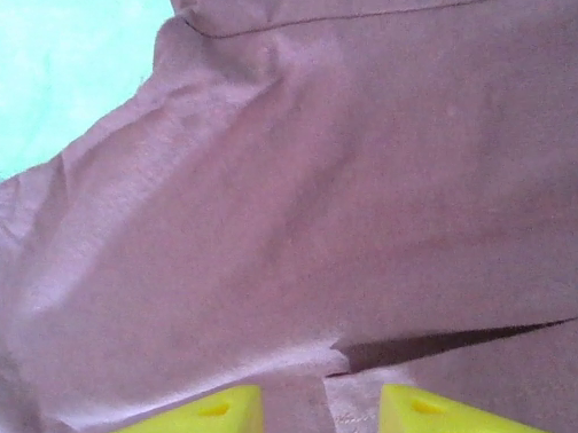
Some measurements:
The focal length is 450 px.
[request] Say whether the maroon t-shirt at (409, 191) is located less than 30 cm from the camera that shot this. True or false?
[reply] true
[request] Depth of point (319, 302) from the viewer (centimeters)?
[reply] about 16.0 cm
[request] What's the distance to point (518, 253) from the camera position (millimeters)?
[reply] about 127 mm
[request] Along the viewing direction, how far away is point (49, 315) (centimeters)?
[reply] about 23.7 cm
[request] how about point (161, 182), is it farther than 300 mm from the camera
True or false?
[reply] false
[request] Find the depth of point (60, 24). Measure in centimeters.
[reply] about 20.3 cm
